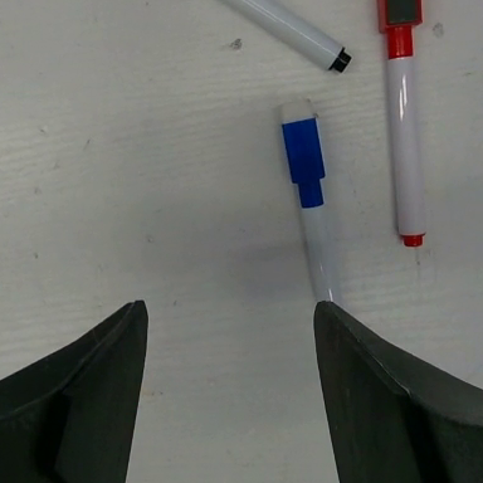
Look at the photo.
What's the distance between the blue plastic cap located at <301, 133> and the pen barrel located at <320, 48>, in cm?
3 centimetres
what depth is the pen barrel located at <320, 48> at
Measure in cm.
18 centimetres
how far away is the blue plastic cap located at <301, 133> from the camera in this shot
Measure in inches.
7 inches
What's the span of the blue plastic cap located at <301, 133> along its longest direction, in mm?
33 millimetres
